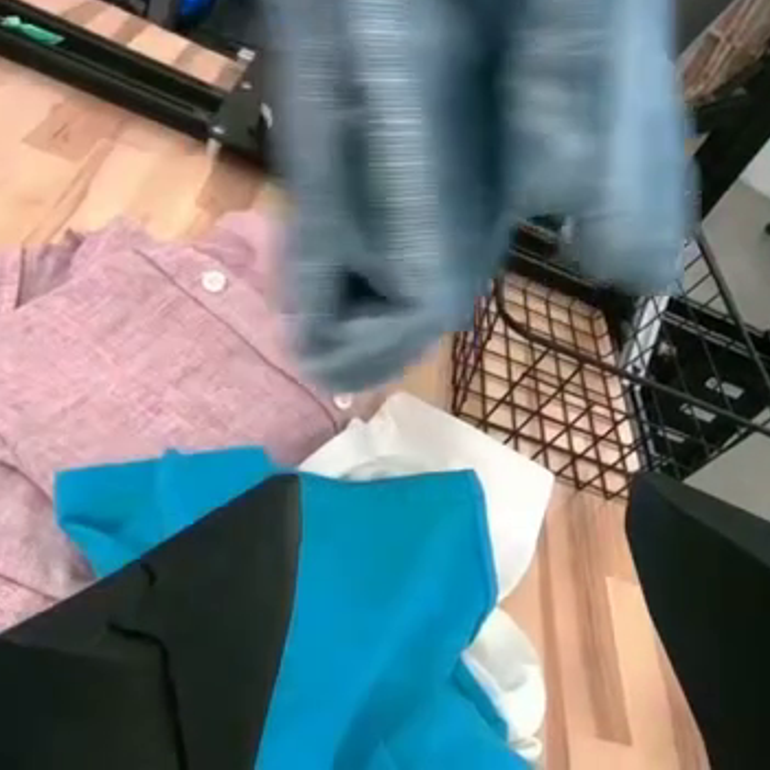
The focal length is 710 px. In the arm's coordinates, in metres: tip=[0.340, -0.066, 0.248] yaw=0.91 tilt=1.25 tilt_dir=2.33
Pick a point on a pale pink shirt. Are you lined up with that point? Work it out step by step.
Pale pink shirt: pixel (75, 420)
Spot straight below the gripper: below the picture
Gap right in the picture ≈ -0.106 m
Gap up in the picture ≈ 0.218 m
Picture right, in the arm's axes = (cos(yaw), sin(yaw)) = (cos(0.91), sin(0.91)) = (0.614, 0.790)
Picture up, in the arm's axes = (-sin(yaw), cos(yaw)) = (-0.790, 0.614)
Move = gap right * picture right + gap up * picture up = -0.106 * (0.614, 0.790) + 0.218 * (-0.790, 0.614) = (-0.237, 0.050) m
Goal = tip + move = (0.340, -0.066) + (-0.237, 0.050) = (0.103, -0.016) m
Length of the move = sqrt((-0.237)^2 + 0.050^2) = 0.242 m
Lined up (within 0.02 m)? 0.242 >= 0.02, so no
